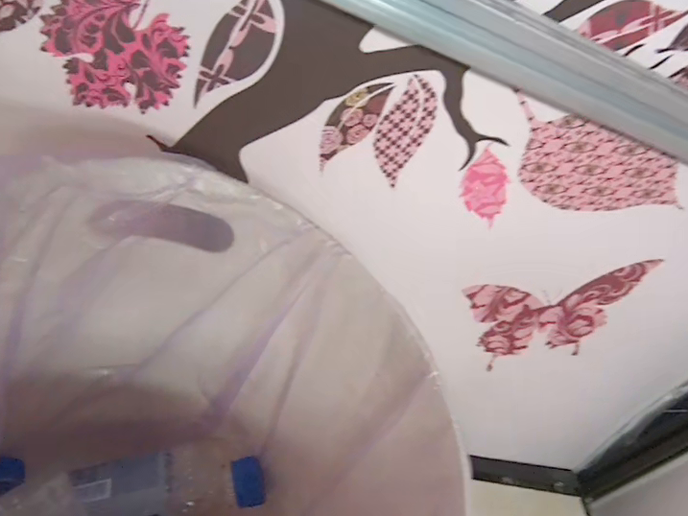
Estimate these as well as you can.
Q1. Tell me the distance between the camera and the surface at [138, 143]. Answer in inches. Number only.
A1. 16.7

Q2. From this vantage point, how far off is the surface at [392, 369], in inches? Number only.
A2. 14.6

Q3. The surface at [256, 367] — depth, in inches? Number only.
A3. 17.0

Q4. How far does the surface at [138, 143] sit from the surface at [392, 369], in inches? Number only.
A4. 8.6

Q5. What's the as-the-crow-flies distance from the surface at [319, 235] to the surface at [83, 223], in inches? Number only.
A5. 5.2

